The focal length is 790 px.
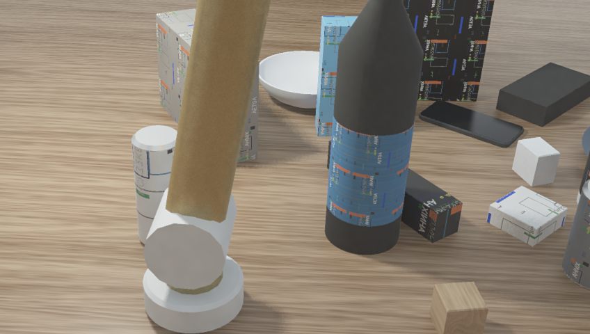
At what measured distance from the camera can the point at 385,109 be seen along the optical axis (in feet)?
2.624

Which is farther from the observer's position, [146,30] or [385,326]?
[146,30]

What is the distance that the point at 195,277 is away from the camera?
74.3cm

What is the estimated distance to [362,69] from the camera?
30.81 inches

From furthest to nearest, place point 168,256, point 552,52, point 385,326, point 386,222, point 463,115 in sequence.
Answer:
point 552,52 > point 463,115 > point 386,222 > point 385,326 > point 168,256

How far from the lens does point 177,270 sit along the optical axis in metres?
0.740

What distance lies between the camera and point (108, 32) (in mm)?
1435

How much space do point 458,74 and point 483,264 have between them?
42.2 centimetres

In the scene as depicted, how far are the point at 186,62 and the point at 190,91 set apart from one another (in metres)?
0.401

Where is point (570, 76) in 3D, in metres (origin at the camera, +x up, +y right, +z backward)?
(0.146, 0.445, -1.267)

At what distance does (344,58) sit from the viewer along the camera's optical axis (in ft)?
2.608

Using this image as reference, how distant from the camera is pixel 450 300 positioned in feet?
2.525

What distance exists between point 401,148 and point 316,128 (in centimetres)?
32.5

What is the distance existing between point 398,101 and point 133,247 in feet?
1.116

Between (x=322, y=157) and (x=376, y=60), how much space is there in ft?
1.051

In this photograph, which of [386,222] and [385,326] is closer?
[385,326]

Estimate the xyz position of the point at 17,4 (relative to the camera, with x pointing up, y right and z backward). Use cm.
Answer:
(31.8, -54.3, -153.9)

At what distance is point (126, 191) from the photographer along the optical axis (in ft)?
3.240

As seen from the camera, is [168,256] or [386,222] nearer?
[168,256]

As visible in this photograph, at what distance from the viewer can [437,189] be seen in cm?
94.0

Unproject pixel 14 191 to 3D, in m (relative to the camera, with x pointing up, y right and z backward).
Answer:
(-0.031, -0.348, -0.975)

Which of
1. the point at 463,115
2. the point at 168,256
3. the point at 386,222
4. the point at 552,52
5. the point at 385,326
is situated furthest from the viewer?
the point at 552,52

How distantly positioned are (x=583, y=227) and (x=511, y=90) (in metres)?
0.421
